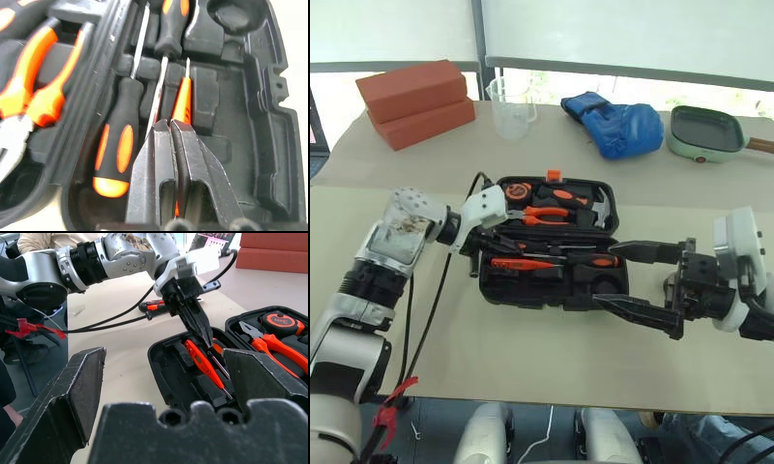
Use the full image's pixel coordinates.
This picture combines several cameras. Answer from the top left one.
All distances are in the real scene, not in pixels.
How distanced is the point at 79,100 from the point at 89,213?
73 millimetres

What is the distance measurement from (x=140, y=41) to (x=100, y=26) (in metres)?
0.036

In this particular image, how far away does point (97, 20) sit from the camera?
173mm

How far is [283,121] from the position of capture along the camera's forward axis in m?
0.136

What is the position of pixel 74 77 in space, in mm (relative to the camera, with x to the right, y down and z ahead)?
(-59, -29, 141)

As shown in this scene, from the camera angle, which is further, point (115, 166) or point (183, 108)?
point (183, 108)

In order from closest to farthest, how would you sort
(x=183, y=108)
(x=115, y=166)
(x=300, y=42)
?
1. (x=115, y=166)
2. (x=183, y=108)
3. (x=300, y=42)

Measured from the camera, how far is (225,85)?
0.168m

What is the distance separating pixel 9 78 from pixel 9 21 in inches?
2.27

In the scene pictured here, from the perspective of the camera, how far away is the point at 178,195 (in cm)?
6.6

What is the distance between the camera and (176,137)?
0.083m

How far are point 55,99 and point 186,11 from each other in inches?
5.63

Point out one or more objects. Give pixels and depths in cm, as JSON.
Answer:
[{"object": "slim orange tester screwdriver", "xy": [183, 98], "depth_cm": 14.1}]

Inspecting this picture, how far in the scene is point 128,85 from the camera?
0.470 ft

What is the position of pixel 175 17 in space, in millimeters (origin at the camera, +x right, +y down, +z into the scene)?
(20, -91, 173)

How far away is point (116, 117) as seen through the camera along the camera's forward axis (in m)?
0.131

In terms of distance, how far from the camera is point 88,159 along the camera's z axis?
122mm

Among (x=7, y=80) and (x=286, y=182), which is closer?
(x=286, y=182)
